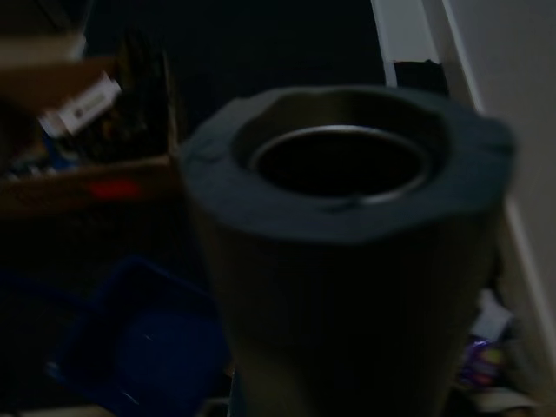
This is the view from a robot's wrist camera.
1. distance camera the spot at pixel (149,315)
About 27.6 inches.
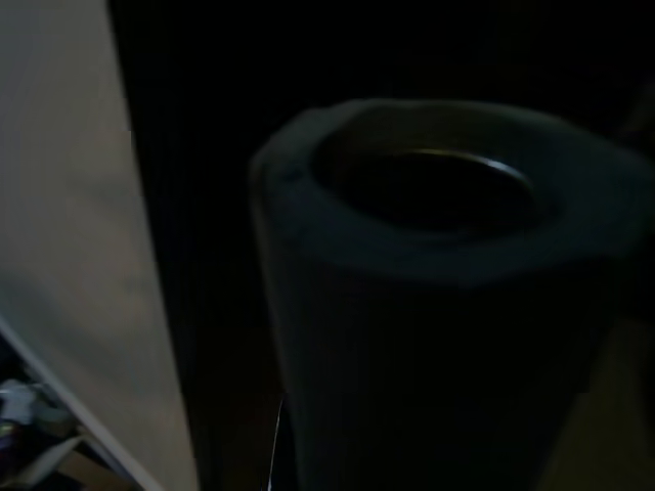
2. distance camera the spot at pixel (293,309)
About 2.9 inches.
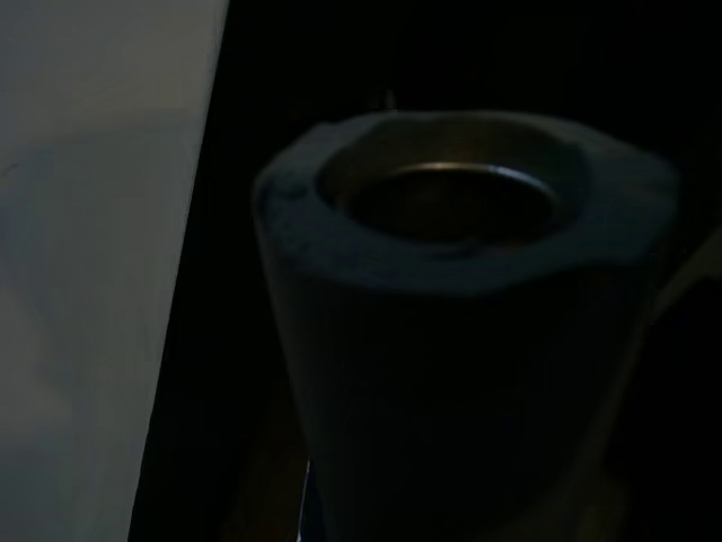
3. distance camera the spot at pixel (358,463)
About 2.6 inches.
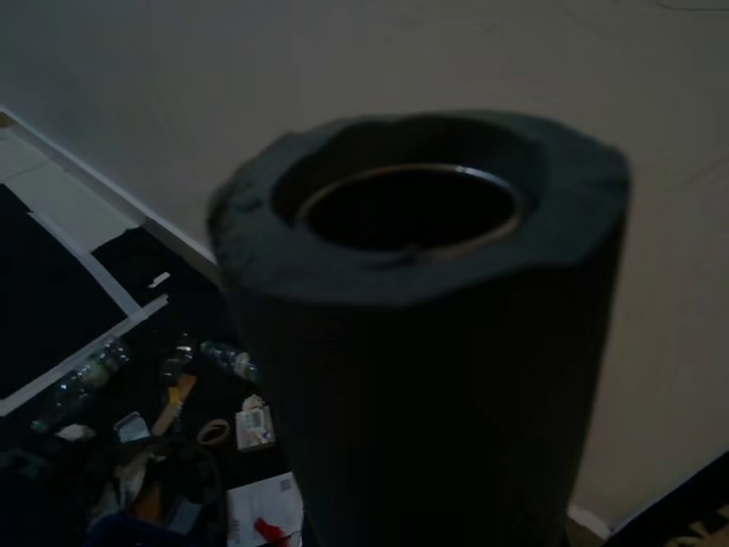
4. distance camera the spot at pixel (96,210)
About 50.1 inches.
